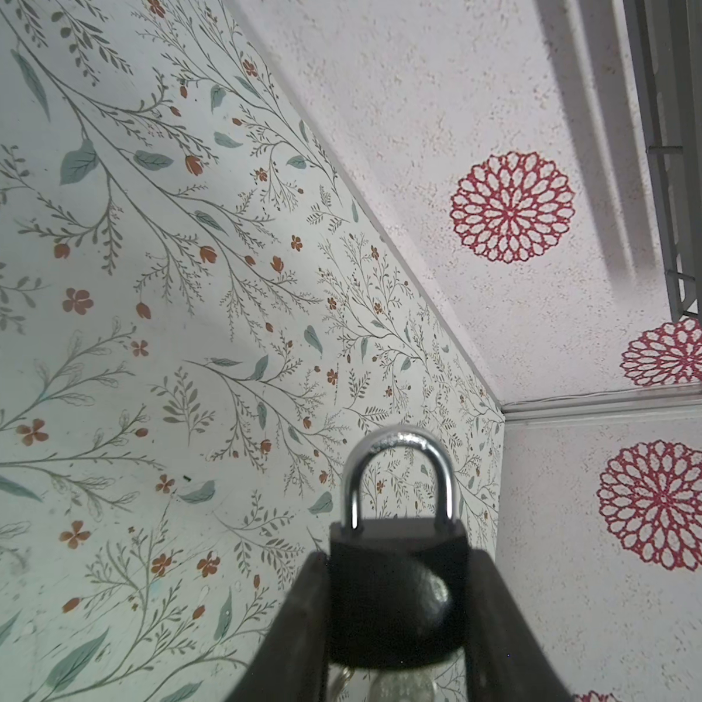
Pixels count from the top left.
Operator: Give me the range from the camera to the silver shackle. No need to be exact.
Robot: 9 centimeters from the camera.
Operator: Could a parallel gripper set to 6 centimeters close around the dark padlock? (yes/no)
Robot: yes
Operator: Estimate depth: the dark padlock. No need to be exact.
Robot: I'd say 9 centimeters.
